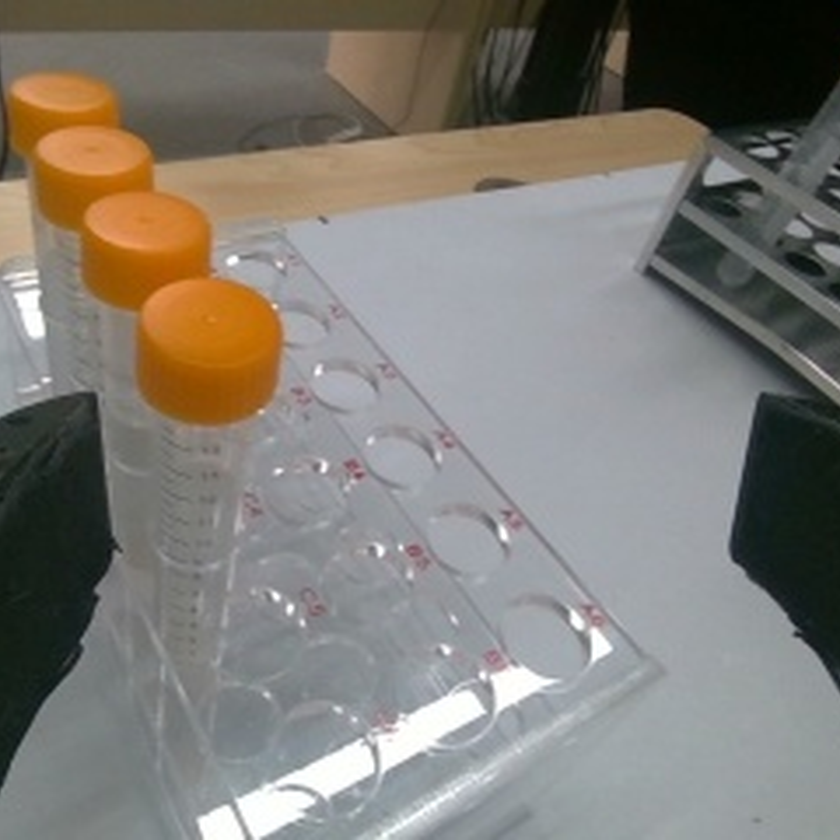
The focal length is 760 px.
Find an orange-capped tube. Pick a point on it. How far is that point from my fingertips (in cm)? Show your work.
Where the fingertips would meet: at (411, 462), depth ≈ 11.2 cm
Orange-capped tube: at (57, 99), depth ≈ 14.5 cm
Ahead = object depth - fingertip depth = 14.5 - 11.2 = 3.3 cm
Right of the fingertips ≈ -6.5 cm
Down from the fingertips ≈ -6.8 cm
Straight-line distance = √(ahead² + right² + down²) = √(3.3² + (-6.5)² + (-6.8)²) = 10.0 cm
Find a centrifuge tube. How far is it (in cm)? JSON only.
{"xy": [204, 323], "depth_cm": 10.6}
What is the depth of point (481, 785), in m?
0.12
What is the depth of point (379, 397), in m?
0.18
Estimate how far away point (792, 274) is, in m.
0.31
